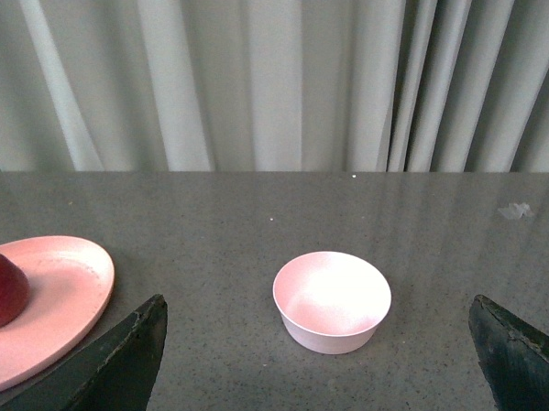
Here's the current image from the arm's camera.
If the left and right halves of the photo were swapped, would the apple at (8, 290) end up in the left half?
no

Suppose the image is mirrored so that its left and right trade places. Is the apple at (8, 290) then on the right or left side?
right

